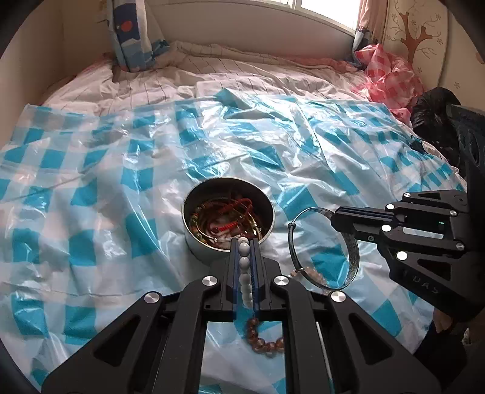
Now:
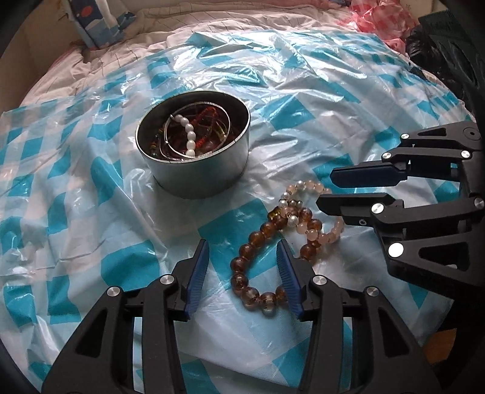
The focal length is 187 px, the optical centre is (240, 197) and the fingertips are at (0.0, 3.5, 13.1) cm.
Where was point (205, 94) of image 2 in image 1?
[238, 182]
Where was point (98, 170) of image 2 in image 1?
[134, 225]
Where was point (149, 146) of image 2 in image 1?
[190, 222]
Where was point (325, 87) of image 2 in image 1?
[333, 180]
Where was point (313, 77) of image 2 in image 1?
[324, 168]
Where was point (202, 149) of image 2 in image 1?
[232, 232]
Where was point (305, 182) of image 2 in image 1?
[305, 267]
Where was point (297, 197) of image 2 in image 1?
[297, 278]
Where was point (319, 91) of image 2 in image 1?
[327, 183]
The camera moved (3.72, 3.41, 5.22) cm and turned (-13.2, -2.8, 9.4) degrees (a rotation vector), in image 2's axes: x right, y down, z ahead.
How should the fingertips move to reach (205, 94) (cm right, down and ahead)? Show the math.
Same point in image 1: (238, 182)
Lens distortion: too large to triangulate
Depth by eye ~ 16.4 cm
Right of the camera ~ -3.6 cm
Down from the camera ~ -10.3 cm
Offset = (right, down, depth) - fingertips = (-3.6, -10.3, 16.4) - (0.0, 3.5, 13.1) = (-3.6, -13.8, 3.3) cm
Between the fingers? no
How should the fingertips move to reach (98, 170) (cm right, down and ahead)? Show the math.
Same point in image 1: (134, 225)
Lens distortion: too large to triangulate
Depth by eye ~ 15.5 cm
Right of the camera ~ -15.2 cm
Down from the camera ~ -2.8 cm
Offset = (right, down, depth) - fingertips = (-15.2, -2.8, 15.5) - (0.0, 3.5, 13.1) = (-15.2, -6.3, 2.4) cm
Between the fingers? no
